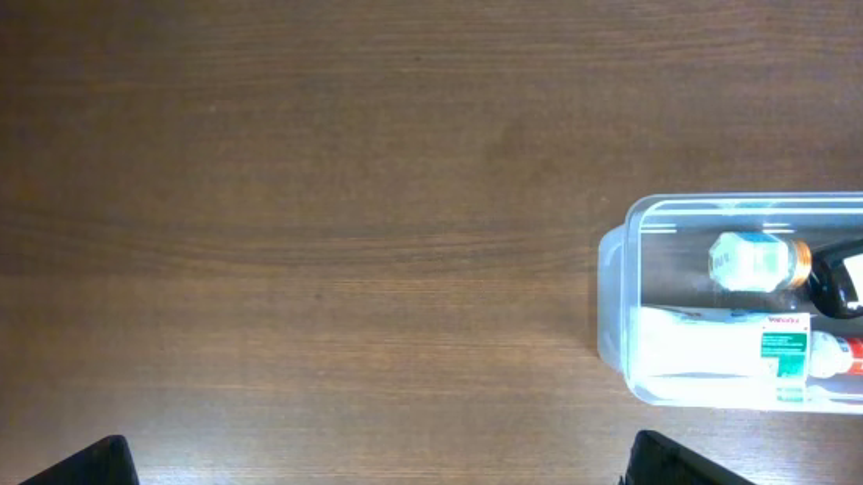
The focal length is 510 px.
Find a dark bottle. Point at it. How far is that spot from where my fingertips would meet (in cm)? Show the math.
Where the fingertips would meet: at (381, 462), depth ≈ 9.5 cm
Dark bottle: at (848, 263), depth ≈ 36.3 cm
Forward = object depth - fingertip depth = 36.3 - 9.5 = 26.8 cm
Right of the fingertips ≈ 33.5 cm
Down from the fingertips ≈ -4.8 cm
Total distance = sqrt(forward^2 + right^2 + down^2) = sqrt(26.8^2 + 33.5^2 + (-4.8)^2) = 43.2 cm
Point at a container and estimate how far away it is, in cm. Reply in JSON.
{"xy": [654, 274], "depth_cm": 41.2}
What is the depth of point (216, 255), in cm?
45.2
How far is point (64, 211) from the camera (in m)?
0.469
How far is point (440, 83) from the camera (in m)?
0.436
